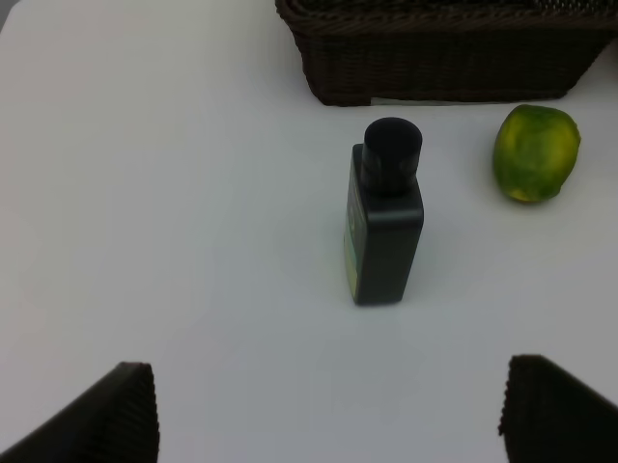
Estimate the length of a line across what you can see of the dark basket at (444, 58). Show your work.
Actual size ~ 24.4 cm
Opposite edges: (300, 53), (599, 53)
Apparent size = 599 - 300 = 299 px
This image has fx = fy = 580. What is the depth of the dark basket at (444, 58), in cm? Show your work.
Depth = focal length * actual size / apparent size = 580 * 24.4 / 299 = 47.3 cm
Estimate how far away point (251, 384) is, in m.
0.377
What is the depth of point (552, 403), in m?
0.101
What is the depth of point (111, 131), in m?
0.510
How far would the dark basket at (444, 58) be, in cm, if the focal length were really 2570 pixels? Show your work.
Depth = focal length * actual size / apparent size = 2570 * 24.4 / 299 = 209.7 cm
